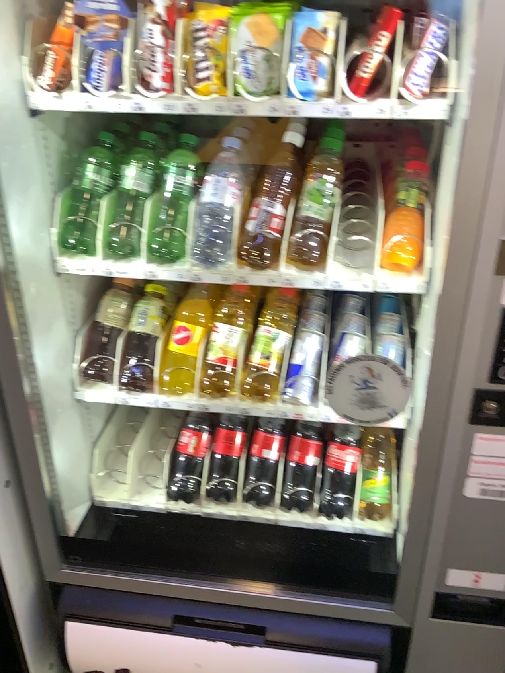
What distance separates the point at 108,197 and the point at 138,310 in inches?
9.6

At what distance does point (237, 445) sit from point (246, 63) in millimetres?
749

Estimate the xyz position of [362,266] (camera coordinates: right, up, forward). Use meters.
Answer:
(0.20, 0.13, 1.13)

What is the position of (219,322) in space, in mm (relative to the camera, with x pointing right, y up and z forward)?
(-64, 27, 1237)

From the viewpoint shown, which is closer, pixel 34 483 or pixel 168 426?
pixel 34 483

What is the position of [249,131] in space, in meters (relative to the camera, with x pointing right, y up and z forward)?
(-0.01, 0.45, 1.38)

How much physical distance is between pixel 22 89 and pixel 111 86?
138 mm

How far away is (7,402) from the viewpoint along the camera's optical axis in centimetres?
107

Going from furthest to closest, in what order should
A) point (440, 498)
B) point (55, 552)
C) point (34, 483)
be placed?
1. point (55, 552)
2. point (34, 483)
3. point (440, 498)

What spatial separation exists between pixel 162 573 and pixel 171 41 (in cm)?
93

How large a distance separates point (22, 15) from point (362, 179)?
830mm

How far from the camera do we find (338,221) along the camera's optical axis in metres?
1.31

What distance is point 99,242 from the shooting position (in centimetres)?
113

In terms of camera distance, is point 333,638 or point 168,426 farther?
point 168,426

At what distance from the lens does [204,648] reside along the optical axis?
1181 mm

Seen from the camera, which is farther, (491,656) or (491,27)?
(491,656)

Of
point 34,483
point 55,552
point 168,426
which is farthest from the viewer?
point 168,426

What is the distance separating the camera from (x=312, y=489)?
4.55ft

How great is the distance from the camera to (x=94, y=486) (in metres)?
1.35

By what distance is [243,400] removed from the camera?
4.02 feet

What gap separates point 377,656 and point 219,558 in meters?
0.33

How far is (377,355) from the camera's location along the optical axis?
3.59 ft

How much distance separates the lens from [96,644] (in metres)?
1.23
